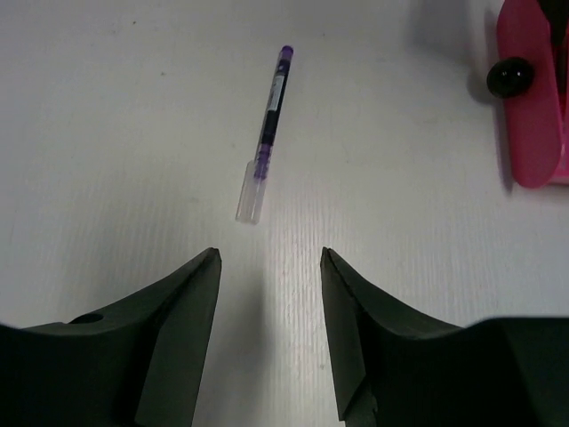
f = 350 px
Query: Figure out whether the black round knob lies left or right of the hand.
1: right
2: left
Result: 1: right
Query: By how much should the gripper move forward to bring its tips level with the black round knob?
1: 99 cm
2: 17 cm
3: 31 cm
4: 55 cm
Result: 2: 17 cm
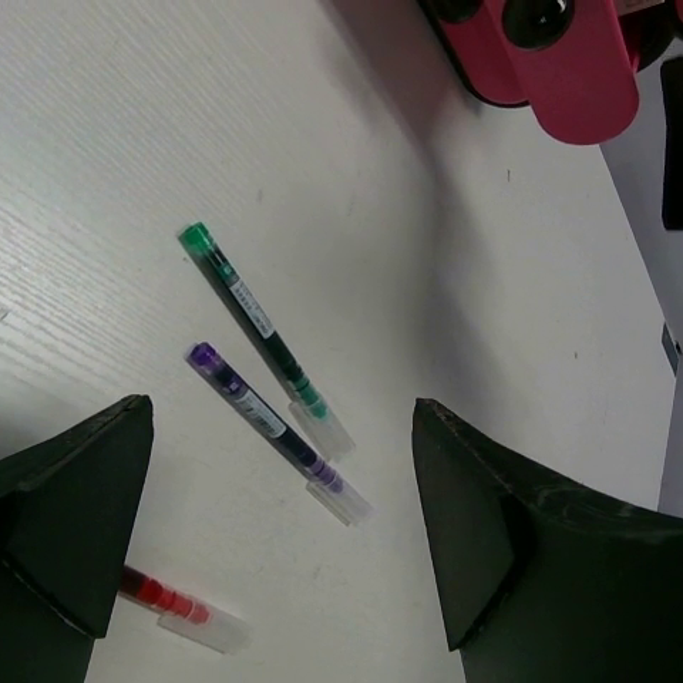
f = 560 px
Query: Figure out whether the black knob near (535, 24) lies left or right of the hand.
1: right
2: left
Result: 1: right
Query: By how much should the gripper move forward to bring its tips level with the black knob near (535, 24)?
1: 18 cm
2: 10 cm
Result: 1: 18 cm
